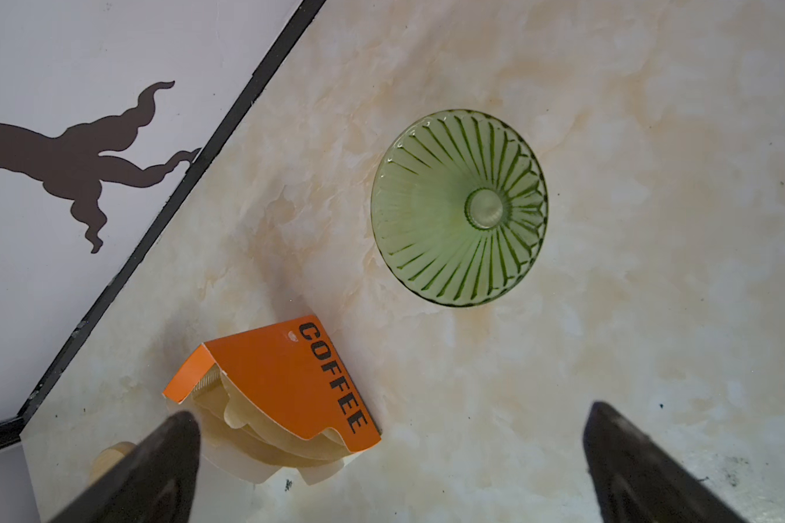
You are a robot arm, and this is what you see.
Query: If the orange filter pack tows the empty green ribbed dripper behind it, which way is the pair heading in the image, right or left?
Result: Left
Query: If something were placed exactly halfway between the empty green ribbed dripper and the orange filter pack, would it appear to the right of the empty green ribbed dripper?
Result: No
